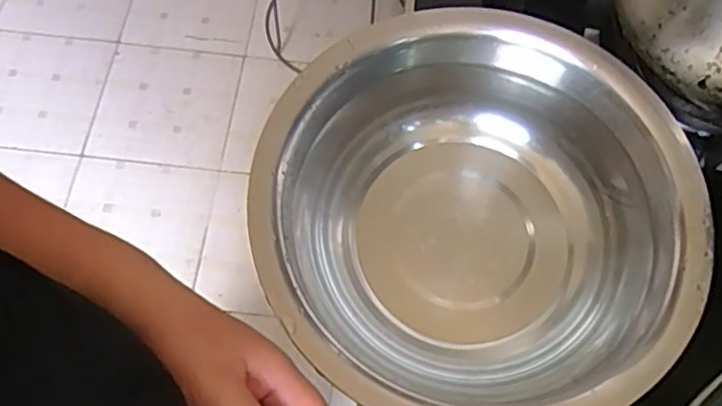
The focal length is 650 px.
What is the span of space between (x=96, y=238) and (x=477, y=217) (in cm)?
28.8

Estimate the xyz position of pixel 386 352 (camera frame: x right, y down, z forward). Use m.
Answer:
(0.018, 0.105, 0.462)

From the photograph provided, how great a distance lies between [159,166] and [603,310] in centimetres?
119.0

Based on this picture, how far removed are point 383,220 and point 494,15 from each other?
0.589 feet

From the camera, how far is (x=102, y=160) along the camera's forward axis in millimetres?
1464

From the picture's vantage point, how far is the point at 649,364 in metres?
0.397

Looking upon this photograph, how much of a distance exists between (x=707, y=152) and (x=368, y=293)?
12.61 inches

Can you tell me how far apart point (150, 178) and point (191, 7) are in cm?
47.6

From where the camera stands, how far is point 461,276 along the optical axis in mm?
502

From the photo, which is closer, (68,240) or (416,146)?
(68,240)

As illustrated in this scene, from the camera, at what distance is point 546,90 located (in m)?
0.511

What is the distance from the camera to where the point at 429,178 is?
20.81 inches

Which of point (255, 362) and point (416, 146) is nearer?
point (255, 362)

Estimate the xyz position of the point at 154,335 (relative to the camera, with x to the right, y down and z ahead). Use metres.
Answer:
(-0.097, 0.062, 0.312)

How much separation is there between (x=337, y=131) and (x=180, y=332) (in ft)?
0.758

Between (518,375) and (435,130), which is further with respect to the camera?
(435,130)

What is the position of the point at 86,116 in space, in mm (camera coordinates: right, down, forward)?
(-628, -200, 1518)

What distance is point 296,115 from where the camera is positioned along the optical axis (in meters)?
0.463

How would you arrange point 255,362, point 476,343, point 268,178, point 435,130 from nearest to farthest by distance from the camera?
1. point 255,362
2. point 268,178
3. point 476,343
4. point 435,130

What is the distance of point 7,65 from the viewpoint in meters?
1.573

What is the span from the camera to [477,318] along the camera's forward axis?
0.488 meters

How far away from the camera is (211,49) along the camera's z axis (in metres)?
1.587

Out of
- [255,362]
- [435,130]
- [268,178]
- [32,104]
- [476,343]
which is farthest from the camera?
[32,104]
